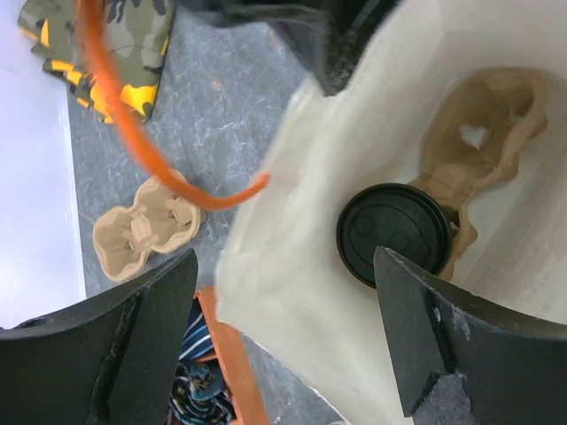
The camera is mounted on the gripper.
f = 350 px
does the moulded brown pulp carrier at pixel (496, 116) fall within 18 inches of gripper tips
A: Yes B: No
A: Yes
